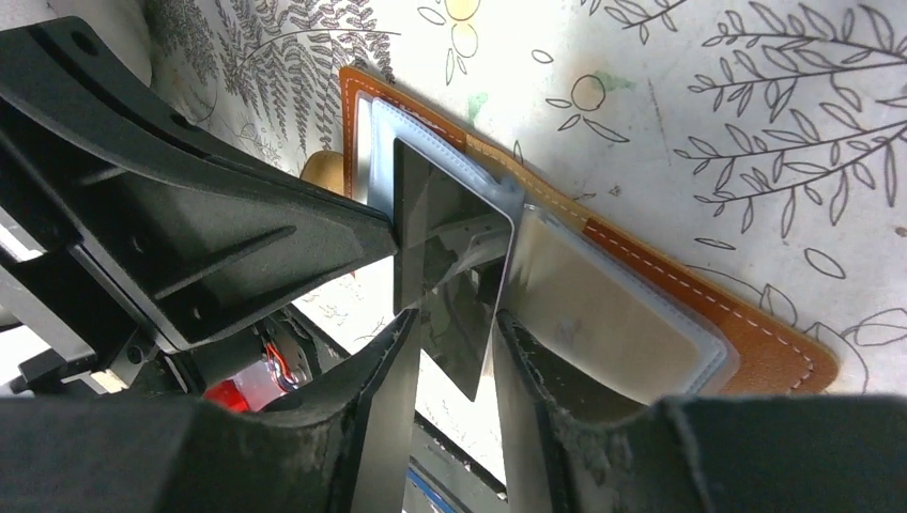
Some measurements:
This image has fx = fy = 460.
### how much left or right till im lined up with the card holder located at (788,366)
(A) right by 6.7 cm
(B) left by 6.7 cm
A

